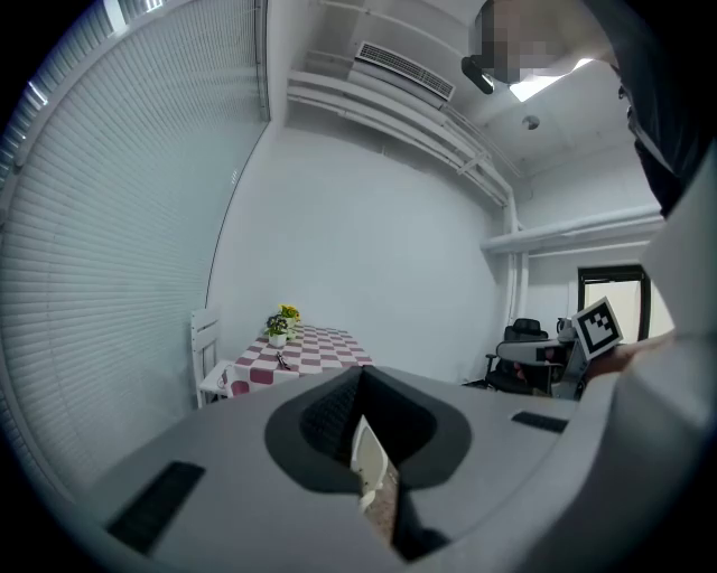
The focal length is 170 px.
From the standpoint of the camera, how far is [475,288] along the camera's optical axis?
203.6 cm

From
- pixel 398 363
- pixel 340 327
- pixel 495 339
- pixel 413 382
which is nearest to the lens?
pixel 413 382

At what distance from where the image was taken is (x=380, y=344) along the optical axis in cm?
154.1

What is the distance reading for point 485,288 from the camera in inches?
83.45

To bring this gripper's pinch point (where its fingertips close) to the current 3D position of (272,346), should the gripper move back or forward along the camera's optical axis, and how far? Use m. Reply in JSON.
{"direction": "forward", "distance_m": 0.640}

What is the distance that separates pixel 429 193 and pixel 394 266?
110.1 cm

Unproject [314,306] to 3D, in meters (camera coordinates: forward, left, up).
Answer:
(1.355, 0.368, -0.157)

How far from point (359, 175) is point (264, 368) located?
1772 mm

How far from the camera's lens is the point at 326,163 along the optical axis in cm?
140.9

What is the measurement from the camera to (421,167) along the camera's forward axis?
5.902ft

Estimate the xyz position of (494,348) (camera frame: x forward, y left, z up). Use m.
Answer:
(2.206, -2.191, -0.998)

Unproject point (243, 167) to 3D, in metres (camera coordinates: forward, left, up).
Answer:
(0.940, 0.847, 0.883)

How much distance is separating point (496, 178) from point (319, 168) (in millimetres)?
2311

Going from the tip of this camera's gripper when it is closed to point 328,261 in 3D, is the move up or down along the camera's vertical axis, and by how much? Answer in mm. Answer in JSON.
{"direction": "up", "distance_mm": 272}

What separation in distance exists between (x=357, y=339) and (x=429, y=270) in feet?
3.491

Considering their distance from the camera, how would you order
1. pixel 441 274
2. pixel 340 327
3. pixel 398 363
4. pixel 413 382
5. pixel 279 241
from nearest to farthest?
pixel 413 382 → pixel 279 241 → pixel 340 327 → pixel 398 363 → pixel 441 274

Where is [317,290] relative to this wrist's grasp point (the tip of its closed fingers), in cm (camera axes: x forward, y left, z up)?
(125.8, 34.9, 2.6)

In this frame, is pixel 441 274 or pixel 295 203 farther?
pixel 441 274

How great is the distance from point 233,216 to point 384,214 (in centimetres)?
134.6

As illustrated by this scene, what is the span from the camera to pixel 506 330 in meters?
1.622

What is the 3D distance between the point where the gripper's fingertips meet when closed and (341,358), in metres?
0.728

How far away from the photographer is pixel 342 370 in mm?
98

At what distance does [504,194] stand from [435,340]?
2517 millimetres

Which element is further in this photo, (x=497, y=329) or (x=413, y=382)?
(x=497, y=329)

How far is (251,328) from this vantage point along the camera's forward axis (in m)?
1.175

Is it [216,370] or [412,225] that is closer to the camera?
[216,370]

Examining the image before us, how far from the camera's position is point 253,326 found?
1.183 meters
